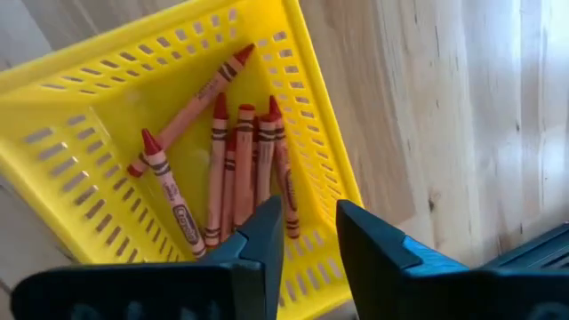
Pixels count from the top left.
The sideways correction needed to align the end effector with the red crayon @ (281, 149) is 16 millimeters left.
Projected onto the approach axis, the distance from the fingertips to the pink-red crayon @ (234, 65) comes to 61 millimeters.
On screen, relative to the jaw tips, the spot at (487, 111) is higher.
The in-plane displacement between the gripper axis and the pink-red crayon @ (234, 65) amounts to 40 millimeters left and 50 millimeters up.
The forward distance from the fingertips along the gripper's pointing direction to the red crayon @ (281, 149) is 62 millimeters.
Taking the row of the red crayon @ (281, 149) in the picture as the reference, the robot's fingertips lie below it.
